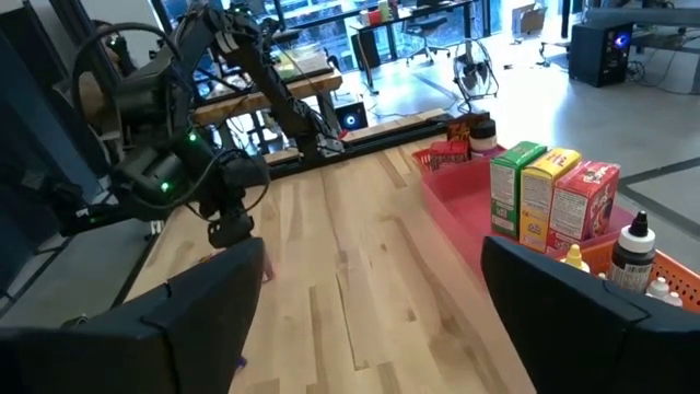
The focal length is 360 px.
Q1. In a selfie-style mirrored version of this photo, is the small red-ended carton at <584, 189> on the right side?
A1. no

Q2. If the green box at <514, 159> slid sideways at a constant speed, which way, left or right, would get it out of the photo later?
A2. left

